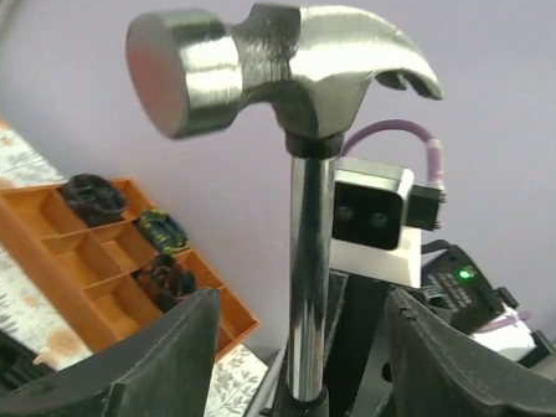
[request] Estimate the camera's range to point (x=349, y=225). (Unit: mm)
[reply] 253 mm
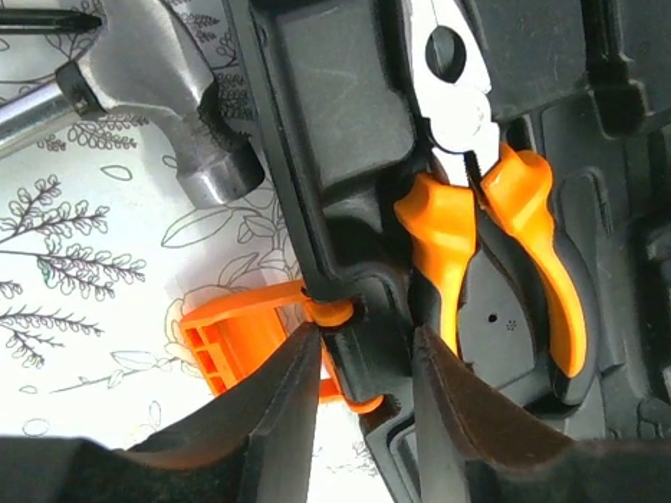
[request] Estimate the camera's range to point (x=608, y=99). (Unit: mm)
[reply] 156 mm
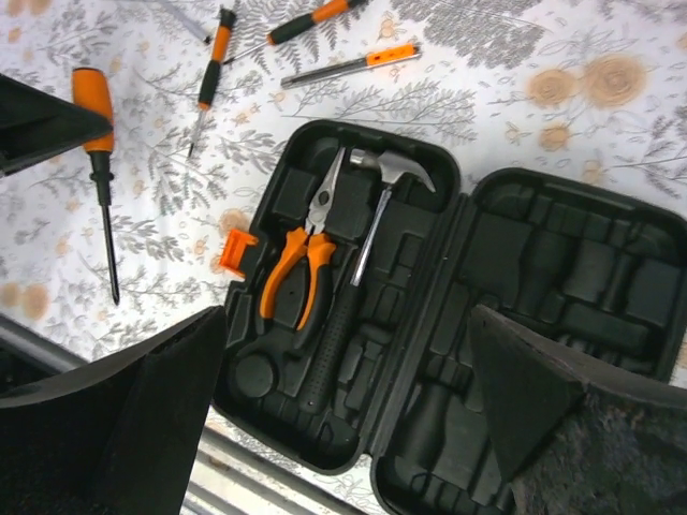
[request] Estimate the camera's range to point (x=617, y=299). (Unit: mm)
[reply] 265 mm
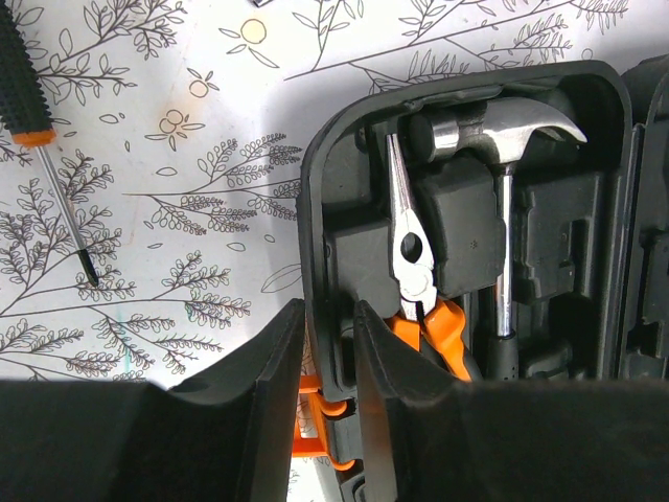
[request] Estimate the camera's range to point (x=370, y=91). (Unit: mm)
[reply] 159 mm
